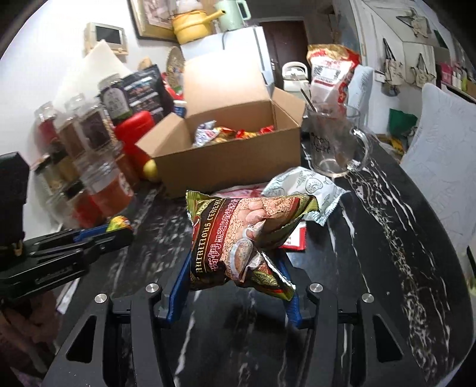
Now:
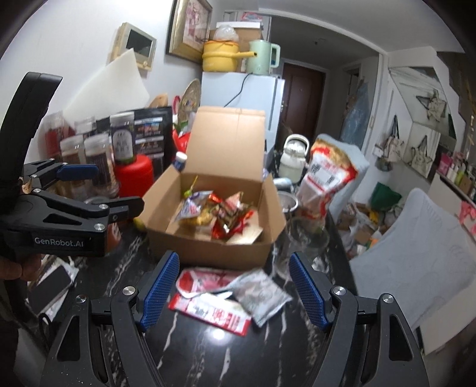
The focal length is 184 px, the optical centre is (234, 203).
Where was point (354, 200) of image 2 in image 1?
[373, 131]
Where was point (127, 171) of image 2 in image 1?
[126, 124]
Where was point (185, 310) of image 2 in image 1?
hidden
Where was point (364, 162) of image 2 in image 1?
[366, 68]
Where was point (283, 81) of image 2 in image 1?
[260, 28]
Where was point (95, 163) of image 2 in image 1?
[90, 127]
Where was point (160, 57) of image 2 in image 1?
[133, 42]
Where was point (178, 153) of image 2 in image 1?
[175, 101]
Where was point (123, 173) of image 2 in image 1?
[123, 128]
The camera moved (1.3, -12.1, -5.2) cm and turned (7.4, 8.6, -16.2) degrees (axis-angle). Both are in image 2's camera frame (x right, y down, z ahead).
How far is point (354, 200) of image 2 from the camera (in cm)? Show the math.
Match in image 1: (373, 131)
Lens distortion: too large to triangulate
Depth ≈ 190.2 cm
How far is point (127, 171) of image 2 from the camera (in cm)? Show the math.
Match in image 1: (126, 124)
Lens distortion: too large to triangulate
Depth ≈ 36.0 cm
